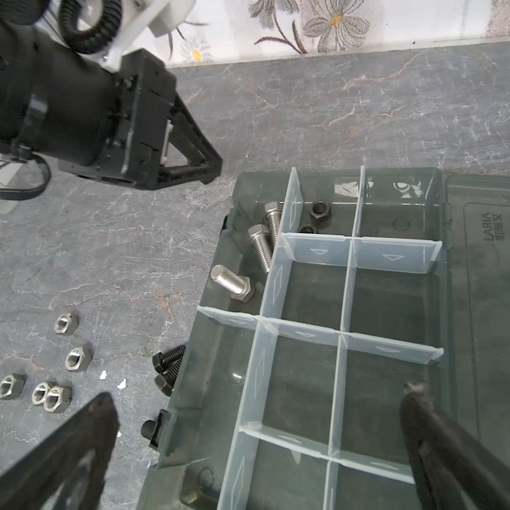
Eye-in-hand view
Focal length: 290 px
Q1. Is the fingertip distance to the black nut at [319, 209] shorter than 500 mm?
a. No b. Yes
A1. b

